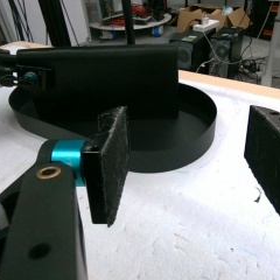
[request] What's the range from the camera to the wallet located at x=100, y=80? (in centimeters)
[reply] The wallet located at x=100, y=80 sits about 31.0 centimeters away.
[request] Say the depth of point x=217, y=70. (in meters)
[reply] Estimated at 1.671 meters.
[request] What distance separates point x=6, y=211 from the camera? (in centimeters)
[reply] About 7.8 centimeters from the camera.
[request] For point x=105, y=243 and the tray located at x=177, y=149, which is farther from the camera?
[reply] The tray located at x=177, y=149 is further.
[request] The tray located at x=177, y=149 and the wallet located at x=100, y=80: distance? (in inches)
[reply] Looks like 5.2 inches.
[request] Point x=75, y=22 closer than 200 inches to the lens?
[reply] yes
